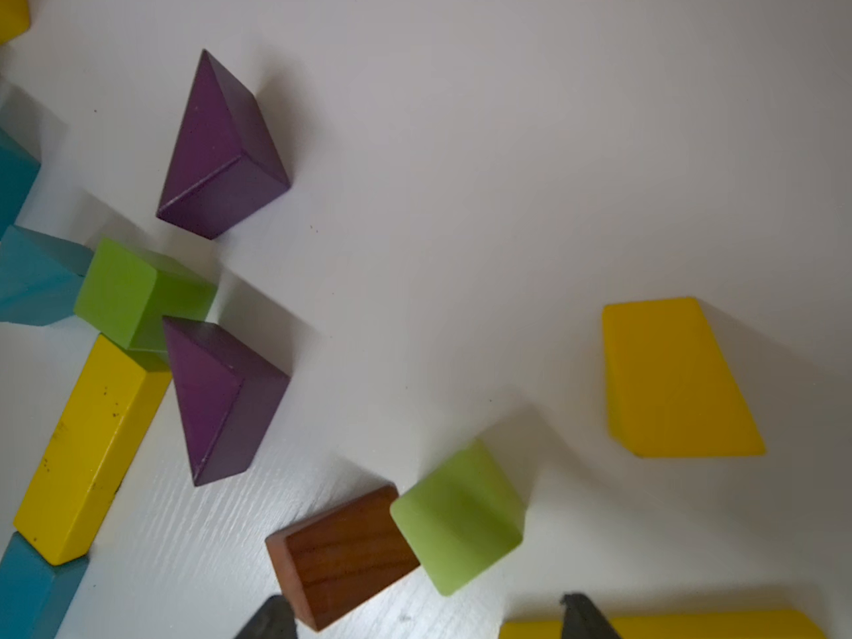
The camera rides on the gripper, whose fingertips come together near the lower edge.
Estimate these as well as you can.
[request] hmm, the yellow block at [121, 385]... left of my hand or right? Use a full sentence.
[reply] To line up with the yellow block at [121, 385], the gripper must shift left.
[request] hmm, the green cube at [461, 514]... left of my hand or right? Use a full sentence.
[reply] To line up with the green cube at [461, 514], the gripper must shift right.
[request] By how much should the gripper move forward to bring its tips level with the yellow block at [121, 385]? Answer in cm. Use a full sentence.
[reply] In the gripper's forward direction, the gap from the tips to the yellow block at [121, 385] measures 9.5 cm.
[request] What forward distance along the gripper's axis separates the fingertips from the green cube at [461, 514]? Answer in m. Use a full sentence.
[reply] Along where the gripper points, the separation between its tips and the green cube at [461, 514] is 0.037 m.
